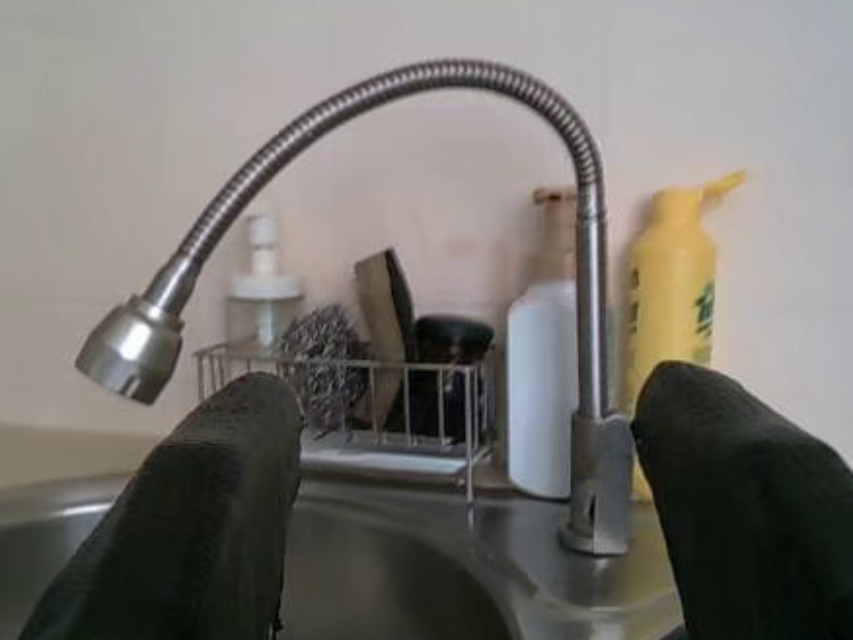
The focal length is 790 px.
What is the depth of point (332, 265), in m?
0.572
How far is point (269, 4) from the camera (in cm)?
56.8
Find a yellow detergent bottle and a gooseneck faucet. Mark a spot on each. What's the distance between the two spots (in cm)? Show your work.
Yellow detergent bottle: pixel (672, 253), depth: about 45.4 cm
Gooseneck faucet: pixel (127, 353), depth: about 33.9 cm
Gap in the image plane: about 28.0 cm
Depth gap = 45.4 - 33.9 = 11.5 cm
Distance = sqrt(gap in the image plane^2 + depth gap^2) = sqrt(28.0^2 + 11.5^2) = 30.3 cm
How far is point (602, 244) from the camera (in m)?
0.401
